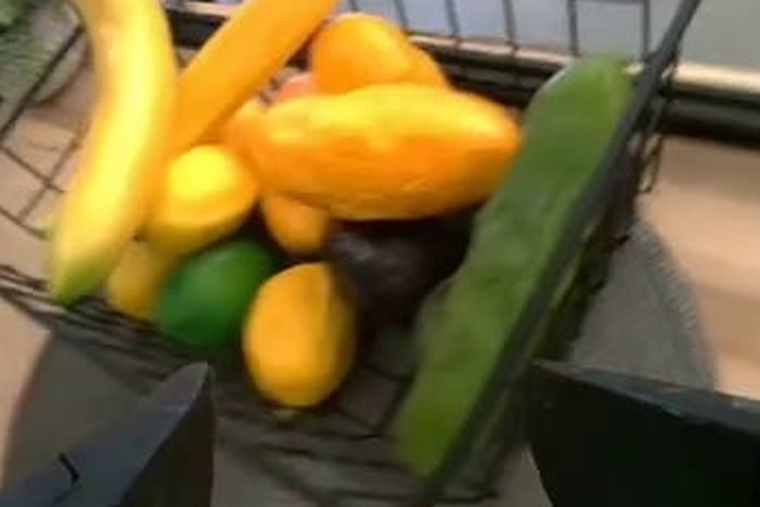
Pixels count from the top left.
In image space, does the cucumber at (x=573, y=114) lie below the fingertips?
No.
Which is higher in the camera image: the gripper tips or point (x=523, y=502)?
The gripper tips.
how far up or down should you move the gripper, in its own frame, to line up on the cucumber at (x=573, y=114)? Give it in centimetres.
Up 2.1 centimetres.
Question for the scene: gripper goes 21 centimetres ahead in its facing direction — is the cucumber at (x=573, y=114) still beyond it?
No.
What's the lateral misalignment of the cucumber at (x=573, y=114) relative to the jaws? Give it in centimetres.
Right 8.0 centimetres.
